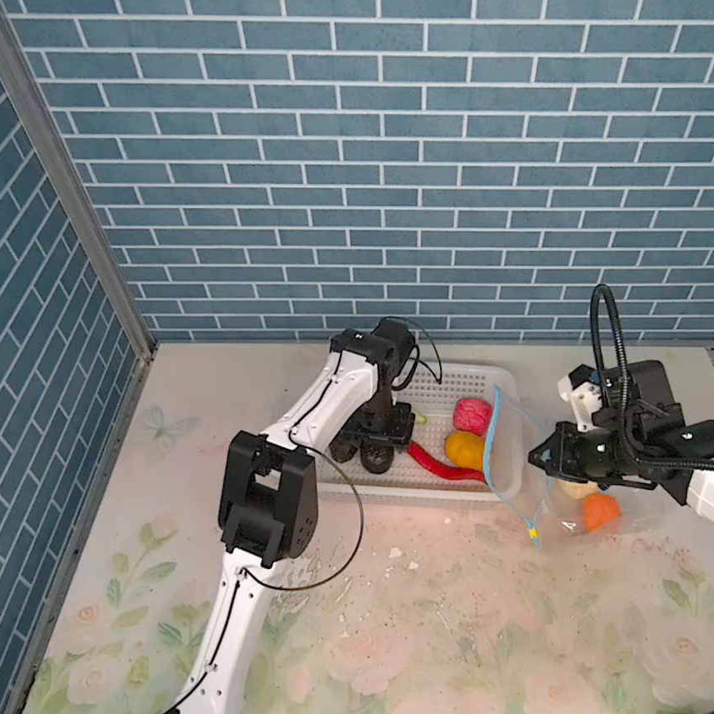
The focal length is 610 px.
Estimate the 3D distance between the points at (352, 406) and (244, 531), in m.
0.193
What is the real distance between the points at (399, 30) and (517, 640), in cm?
85.1
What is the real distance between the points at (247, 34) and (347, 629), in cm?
83.3
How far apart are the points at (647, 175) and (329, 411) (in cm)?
67.3
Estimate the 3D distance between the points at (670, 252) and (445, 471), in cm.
57.0
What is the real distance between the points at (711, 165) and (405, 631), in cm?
86.3
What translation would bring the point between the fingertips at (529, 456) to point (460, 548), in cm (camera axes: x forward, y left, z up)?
11.6, 8.6, -15.4
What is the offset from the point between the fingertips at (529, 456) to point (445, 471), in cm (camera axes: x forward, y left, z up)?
17.8, 10.6, -4.2
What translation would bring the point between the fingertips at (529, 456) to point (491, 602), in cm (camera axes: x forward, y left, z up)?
6.4, 4.5, -22.1
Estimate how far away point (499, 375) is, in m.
1.053
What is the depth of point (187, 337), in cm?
127.0
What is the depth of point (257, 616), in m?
0.670
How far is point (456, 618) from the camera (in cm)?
88.7
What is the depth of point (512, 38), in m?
0.831
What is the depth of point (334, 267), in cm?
112.9
